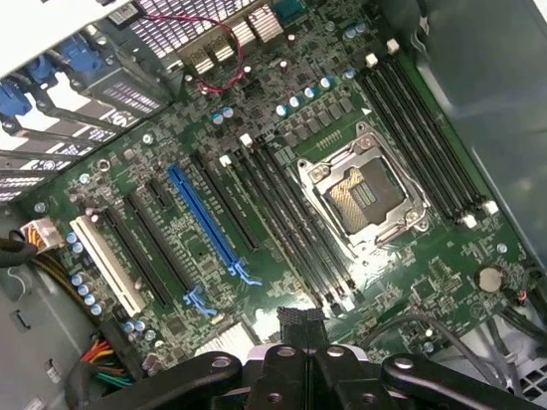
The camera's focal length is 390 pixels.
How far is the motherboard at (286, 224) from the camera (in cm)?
31.2
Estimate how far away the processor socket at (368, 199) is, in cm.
31.5
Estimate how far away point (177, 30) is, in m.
0.252
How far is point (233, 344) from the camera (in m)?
0.308
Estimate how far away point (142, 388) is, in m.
0.088
